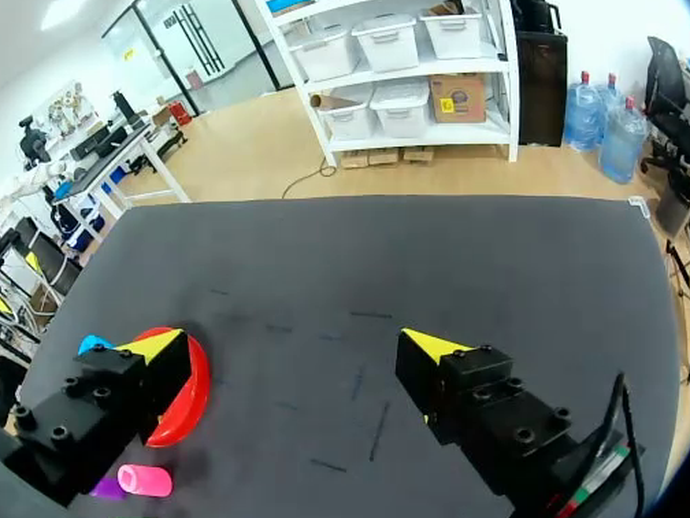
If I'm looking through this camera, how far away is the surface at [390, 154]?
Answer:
1.465 metres
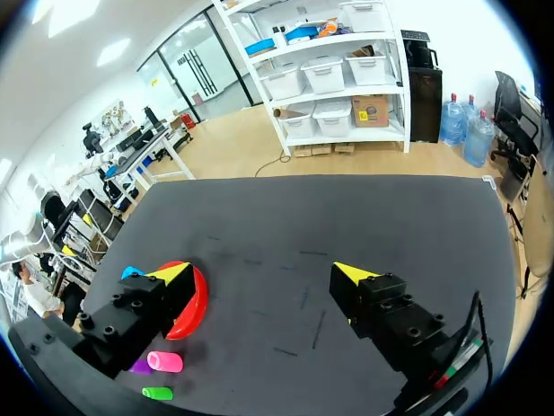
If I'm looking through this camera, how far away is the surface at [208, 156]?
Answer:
2.385 metres
